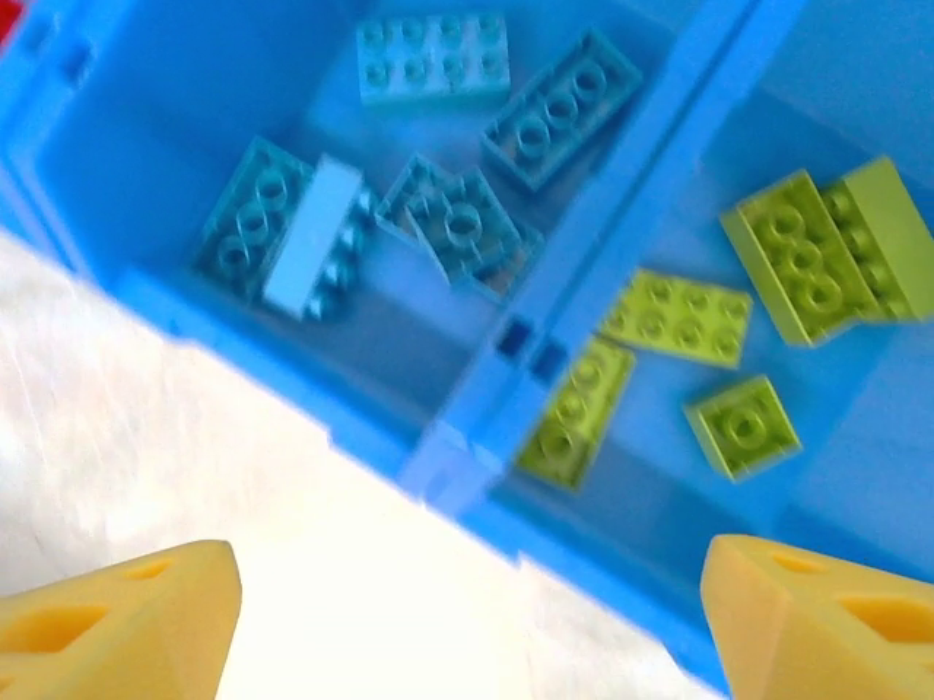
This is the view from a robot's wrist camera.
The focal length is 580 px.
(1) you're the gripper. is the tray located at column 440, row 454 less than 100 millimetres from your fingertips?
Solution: Yes.
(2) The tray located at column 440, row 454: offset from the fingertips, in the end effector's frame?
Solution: Left: 8 millimetres / down: 25 millimetres / forward: 65 millimetres.
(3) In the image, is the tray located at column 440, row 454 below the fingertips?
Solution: No.
